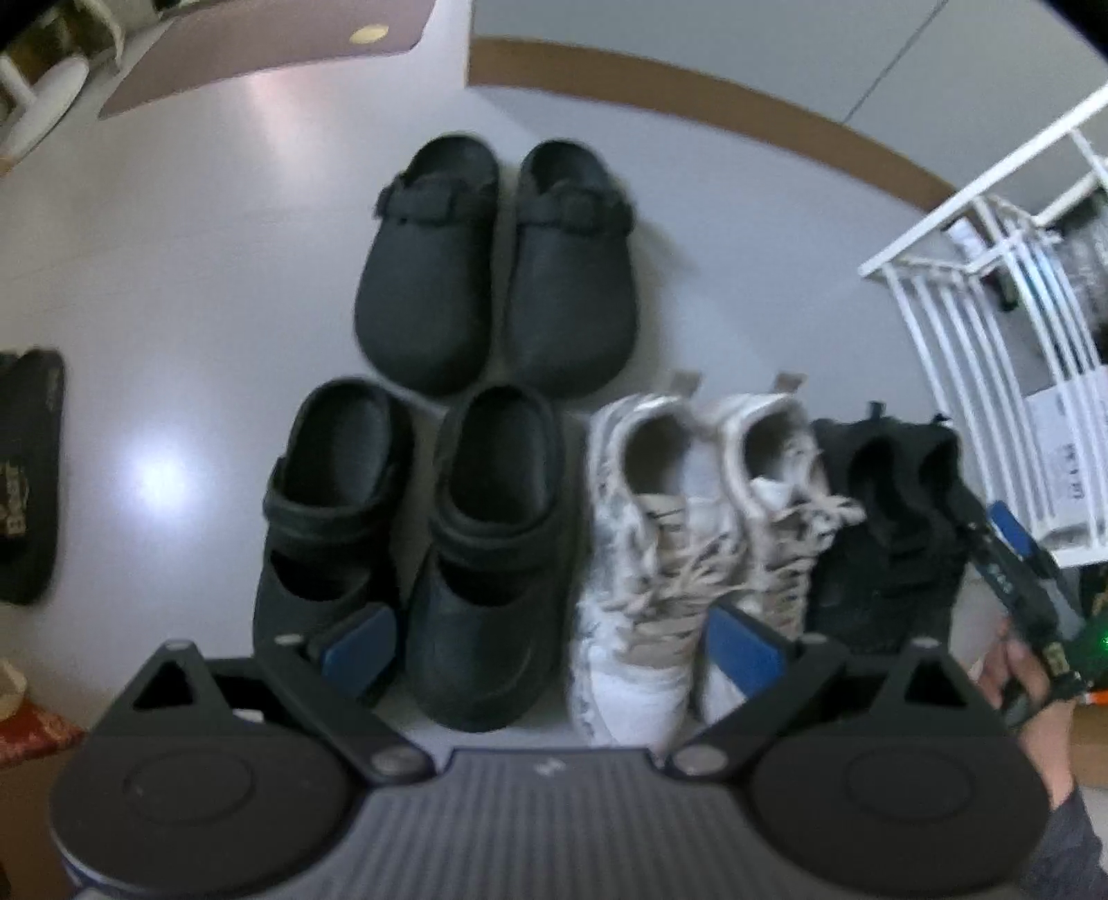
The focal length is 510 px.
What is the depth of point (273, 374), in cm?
39.2
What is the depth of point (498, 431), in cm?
37.1
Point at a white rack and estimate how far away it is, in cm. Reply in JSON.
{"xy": [963, 342], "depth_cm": 50.5}
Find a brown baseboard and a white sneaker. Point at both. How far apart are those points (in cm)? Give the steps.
Brown baseboard: pixel (586, 73), depth ≈ 46.3 cm
White sneaker: pixel (663, 554), depth ≈ 32.4 cm
Offset in the image plane ≈ 54.1 cm
Depth offset = 46.3 − 32.4 = 13.9 cm
Distance = √(offset in the image plane² + depth offset²) = √(54.1² + 13.9²) = 55.9 cm
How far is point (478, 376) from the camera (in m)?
0.399
